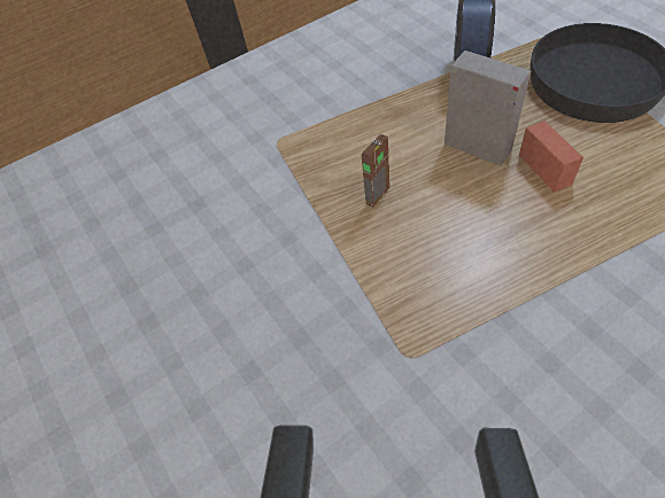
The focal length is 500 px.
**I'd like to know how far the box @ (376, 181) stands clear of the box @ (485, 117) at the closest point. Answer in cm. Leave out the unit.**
7.7

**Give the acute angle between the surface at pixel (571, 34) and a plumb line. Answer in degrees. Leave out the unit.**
9

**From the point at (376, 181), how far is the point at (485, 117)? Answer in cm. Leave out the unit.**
11.2

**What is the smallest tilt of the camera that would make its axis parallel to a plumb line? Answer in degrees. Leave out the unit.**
37

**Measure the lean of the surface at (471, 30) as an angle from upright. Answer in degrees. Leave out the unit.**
43

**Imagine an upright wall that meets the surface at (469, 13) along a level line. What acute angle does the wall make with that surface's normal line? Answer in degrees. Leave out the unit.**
25

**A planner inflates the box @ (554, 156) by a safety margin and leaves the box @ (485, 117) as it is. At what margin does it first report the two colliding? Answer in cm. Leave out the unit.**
0.8

